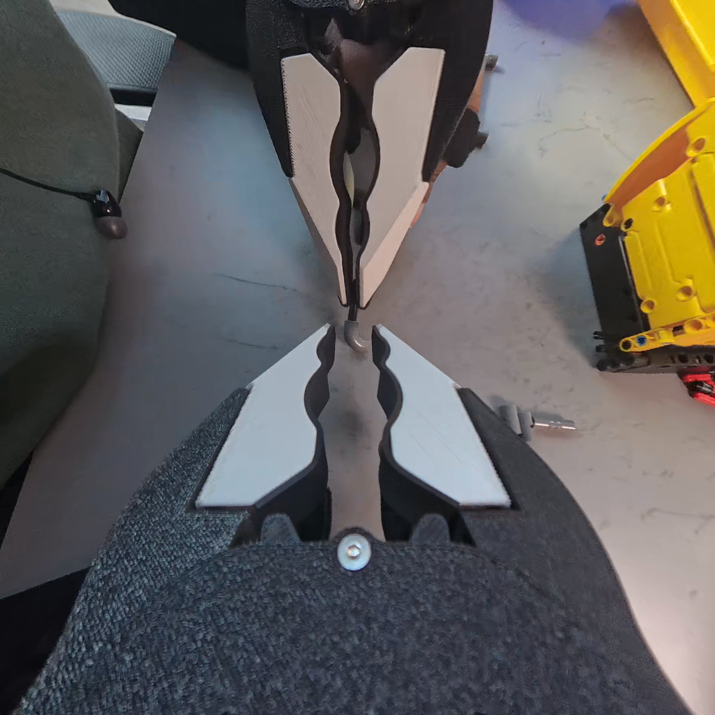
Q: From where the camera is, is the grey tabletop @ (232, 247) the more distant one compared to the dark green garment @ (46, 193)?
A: yep
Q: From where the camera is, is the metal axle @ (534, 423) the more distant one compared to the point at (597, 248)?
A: nope
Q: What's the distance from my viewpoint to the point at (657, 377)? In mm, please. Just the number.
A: 186
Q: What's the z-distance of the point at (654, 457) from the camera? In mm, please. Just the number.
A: 174
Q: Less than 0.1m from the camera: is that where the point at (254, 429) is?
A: yep
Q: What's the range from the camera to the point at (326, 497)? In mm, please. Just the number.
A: 151
